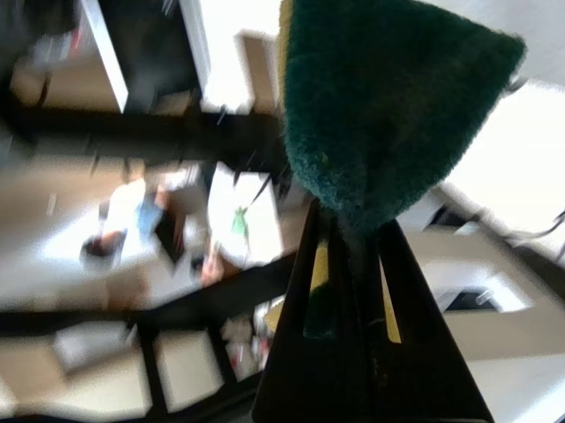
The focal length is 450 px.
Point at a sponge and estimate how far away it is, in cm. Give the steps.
Location: (396, 70)
Endpoints: (332, 210), (413, 1)
Apparent size = √((413 − 332)² + (210 − 1)²) = 224 px
Real size ≈ 5.1 cm
Distance from the camera = focal length × real size / apparent size = 450 × 5.1 / 224 = 10.2 cm
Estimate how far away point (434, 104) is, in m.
0.103
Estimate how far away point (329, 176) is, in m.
0.106
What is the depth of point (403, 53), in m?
0.102
